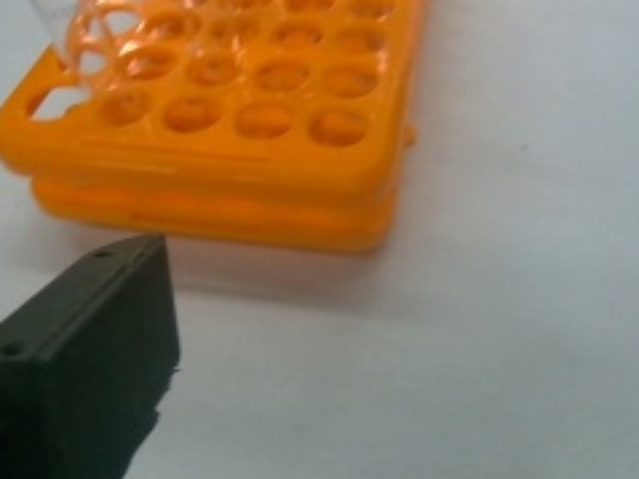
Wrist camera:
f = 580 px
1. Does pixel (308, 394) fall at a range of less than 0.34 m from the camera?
yep
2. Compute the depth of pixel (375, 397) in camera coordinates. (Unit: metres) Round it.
0.17 m.
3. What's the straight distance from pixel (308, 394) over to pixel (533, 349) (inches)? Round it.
Straight line: 3 in.
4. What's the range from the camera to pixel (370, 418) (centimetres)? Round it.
Roughly 17 cm.
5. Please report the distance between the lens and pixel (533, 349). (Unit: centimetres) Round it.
The camera is 17 cm from pixel (533, 349).
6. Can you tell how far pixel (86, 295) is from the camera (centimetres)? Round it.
Somewhere near 8 cm.
